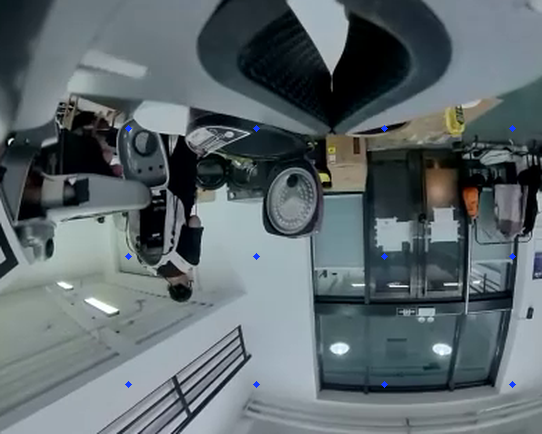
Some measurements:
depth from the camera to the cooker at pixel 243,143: 0.7 metres
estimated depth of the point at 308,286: 3.1 metres
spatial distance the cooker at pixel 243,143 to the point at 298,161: 0.2 metres
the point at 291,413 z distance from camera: 3.0 metres
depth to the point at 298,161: 0.7 metres
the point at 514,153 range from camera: 1.6 metres
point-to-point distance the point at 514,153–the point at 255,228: 4.3 metres
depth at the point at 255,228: 3.5 metres
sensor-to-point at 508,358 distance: 1.5 metres
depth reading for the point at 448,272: 2.4 metres
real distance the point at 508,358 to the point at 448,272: 2.0 metres
